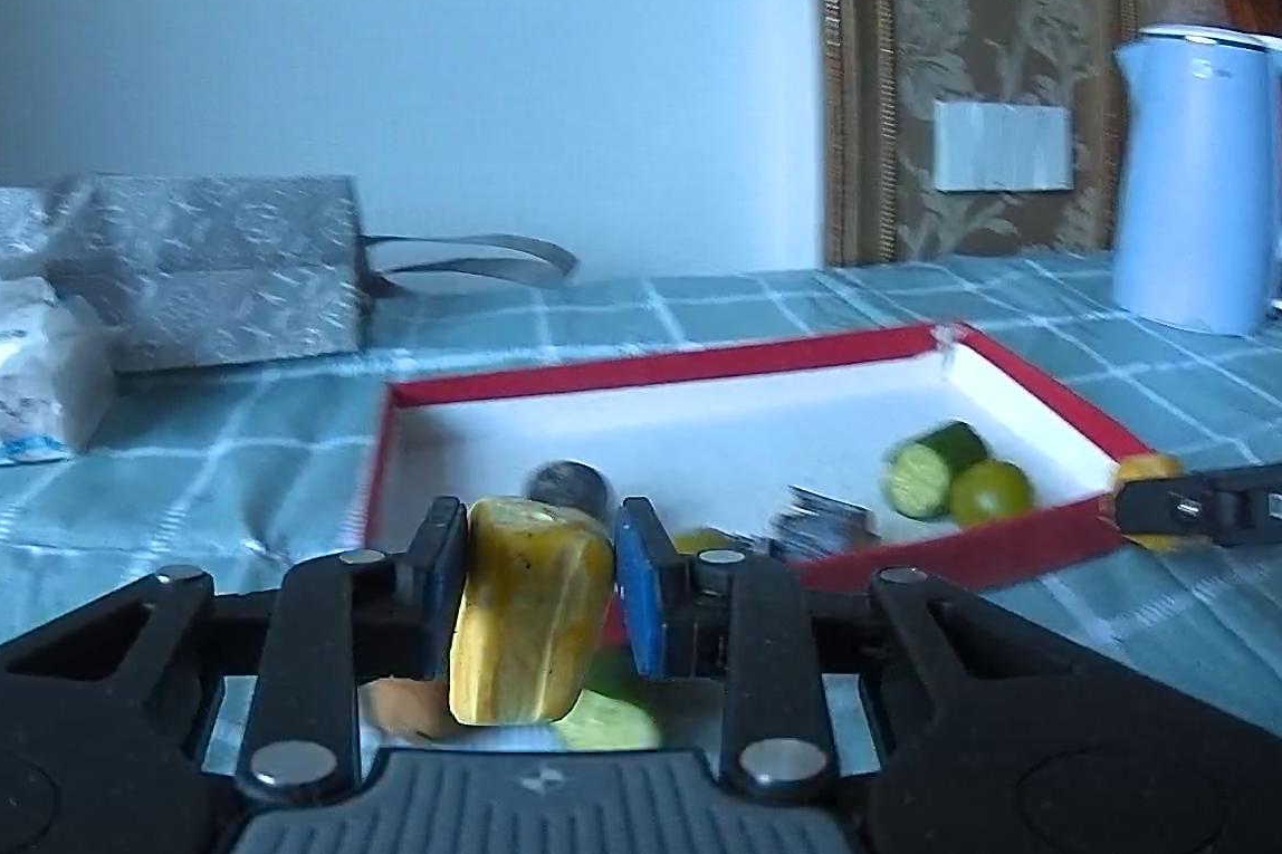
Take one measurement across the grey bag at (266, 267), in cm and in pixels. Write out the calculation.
True size ~ 11.4 cm
Endpoints: (265, 359), (268, 178)
Apparent size = sqrt((268 - 265)**2 + (359 - 178)**2) = 181 px
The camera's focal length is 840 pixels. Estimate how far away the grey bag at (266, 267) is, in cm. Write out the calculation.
Depth = focal length * true size / apparent size = 840 * 11.4 / 181 = 52.9 cm
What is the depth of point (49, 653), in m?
0.073
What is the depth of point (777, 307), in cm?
59.3
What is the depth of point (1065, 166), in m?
0.750
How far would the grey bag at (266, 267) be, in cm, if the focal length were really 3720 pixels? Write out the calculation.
Depth = focal length * true size / apparent size = 3720 * 11.4 / 181 = 234.3 cm
